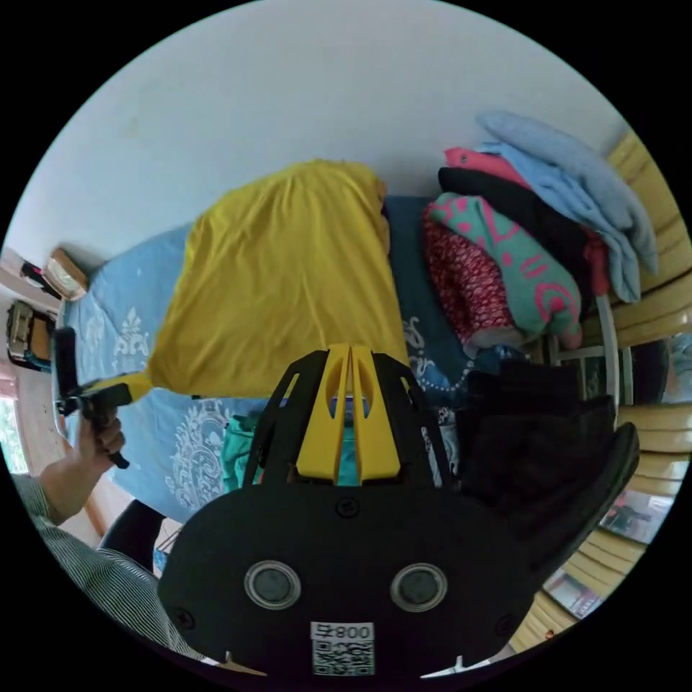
Report the depth value at the spot at (326, 214). Report lengths in cm.
The spot at (326, 214) sits 30.6 cm from the camera.
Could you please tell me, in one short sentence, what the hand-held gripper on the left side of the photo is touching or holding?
It is at the corner of a large piece of yellow fabric.
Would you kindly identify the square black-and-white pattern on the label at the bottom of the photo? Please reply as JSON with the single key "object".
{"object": "QR code"}
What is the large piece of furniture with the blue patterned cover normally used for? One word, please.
Sleeping
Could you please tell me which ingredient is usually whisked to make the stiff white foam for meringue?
Egg whites
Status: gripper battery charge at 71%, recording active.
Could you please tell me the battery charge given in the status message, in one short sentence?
The gripper battery charge is 71%.
